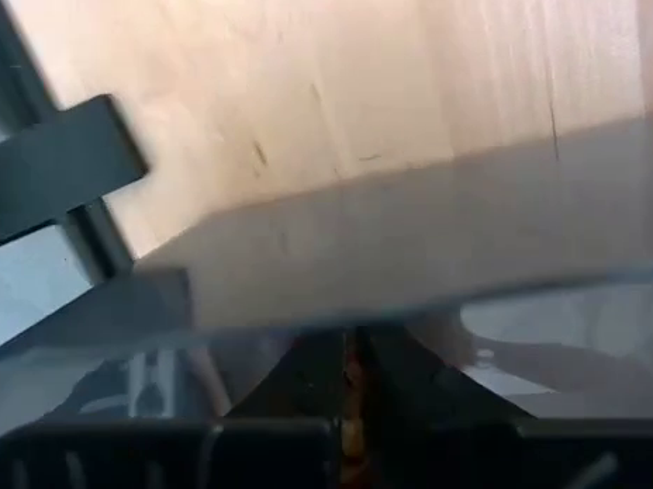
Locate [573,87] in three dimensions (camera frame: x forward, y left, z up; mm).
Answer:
(111, -59, 38)

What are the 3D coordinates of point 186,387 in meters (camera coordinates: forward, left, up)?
(0.148, 0.046, -0.047)

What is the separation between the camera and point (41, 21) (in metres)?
0.119

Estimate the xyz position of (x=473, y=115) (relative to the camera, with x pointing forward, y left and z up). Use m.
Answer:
(0.116, -0.037, 0.033)

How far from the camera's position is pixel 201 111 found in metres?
0.123

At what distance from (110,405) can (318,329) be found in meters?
0.094

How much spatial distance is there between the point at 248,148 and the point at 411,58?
0.159ft

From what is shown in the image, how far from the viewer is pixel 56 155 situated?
127mm

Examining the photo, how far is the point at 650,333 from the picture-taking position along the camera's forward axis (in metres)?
0.133

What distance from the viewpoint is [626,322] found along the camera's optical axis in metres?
0.132

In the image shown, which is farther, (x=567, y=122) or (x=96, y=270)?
(x=96, y=270)

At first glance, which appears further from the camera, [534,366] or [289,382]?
[534,366]

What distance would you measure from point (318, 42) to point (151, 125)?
0.052 meters

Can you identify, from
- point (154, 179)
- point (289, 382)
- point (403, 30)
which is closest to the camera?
point (289, 382)

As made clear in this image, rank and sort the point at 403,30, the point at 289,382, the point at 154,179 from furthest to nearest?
the point at 154,179
the point at 403,30
the point at 289,382

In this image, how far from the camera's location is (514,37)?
0.108 metres

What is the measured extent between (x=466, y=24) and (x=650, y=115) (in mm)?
50

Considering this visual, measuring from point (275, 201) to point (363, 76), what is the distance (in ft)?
0.137

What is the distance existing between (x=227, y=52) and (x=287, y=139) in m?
0.027

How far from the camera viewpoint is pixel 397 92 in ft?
0.381

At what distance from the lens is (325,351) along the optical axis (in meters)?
0.079

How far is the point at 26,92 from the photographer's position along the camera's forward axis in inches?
4.96
